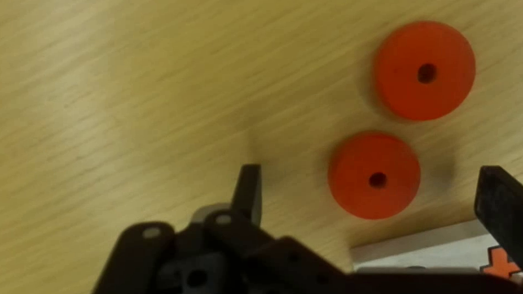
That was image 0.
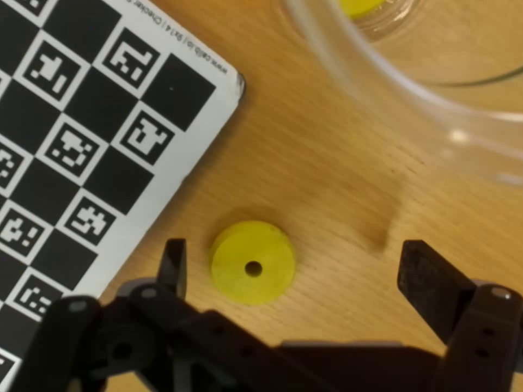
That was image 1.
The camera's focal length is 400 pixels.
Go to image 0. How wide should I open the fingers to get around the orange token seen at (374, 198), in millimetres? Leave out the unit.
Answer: 36
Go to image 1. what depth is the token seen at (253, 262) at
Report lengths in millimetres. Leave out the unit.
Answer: 170
